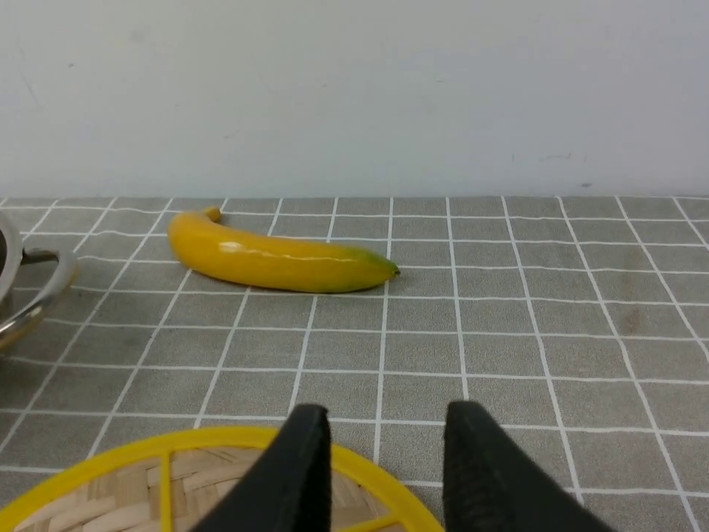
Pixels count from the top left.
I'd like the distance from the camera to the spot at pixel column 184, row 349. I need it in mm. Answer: 413
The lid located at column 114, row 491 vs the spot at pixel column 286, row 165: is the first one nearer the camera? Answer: Yes
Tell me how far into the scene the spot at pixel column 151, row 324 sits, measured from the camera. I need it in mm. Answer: 436
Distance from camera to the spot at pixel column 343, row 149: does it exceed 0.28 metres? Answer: Yes
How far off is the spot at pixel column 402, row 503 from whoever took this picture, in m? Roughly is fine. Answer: 0.29
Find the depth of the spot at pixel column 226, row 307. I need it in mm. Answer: 449
